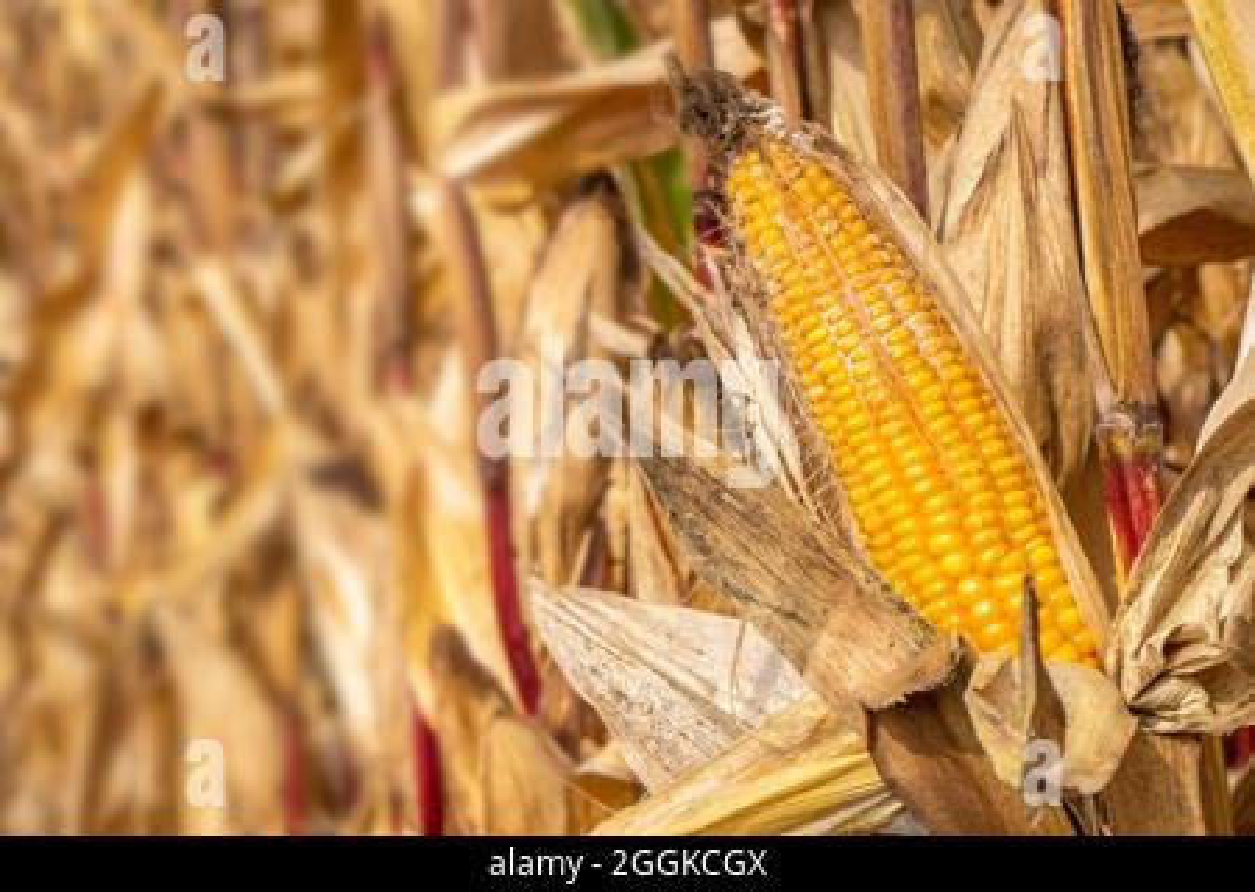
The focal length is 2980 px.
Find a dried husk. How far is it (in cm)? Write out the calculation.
Position in the image: (570, 327)
Endpoints: (550, 578), (595, 182)
Apparent span = sqrt((595 - 550)^2 + (578 - 182)^2) = 399 px
Physical span: about 14.3 cm
Distance from the camera = focal length * physical span / apparent span = 2980 * 14.3 / 399 = 106.8 cm
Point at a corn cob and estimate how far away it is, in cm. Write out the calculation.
Position in the image: (899, 405)
Endpoints: (754, 137), (1050, 656)
Apparent span = sqrt((1050 - 754)^2 + (656 - 137)^2) = 597 px
Physical span: about 16.0 cm
Distance from the camera = focal length * physical span / apparent span = 2980 * 16.0 / 597 = 79.9 cm
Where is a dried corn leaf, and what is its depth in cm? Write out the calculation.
Position in the image: (570, 121)
Endpoints: (442, 163), (757, 59)
Apparent span = sqrt((757 - 442)^2 + (163 - 59)^2) = 332 px
Physical span: about 12.5 cm
Distance from the camera = focal length * physical span / apparent span = 2980 * 12.5 / 332 = 112.2 cm
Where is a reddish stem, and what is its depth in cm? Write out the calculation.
Position in the image: (489, 466)
Endpoints: (450, 182), (528, 712)
Apparent span = sqrt((528 - 450)^2 + (712 - 182)^2) = 536 px
Physical span: about 20.3 cm
Distance from the camera = focal length * physical span / apparent span = 2980 * 20.3 / 536 = 112.9 cm
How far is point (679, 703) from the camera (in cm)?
82.0
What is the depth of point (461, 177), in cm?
117.0
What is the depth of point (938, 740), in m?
0.763
